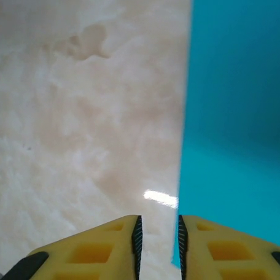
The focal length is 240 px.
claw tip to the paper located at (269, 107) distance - 9.0 centimeters
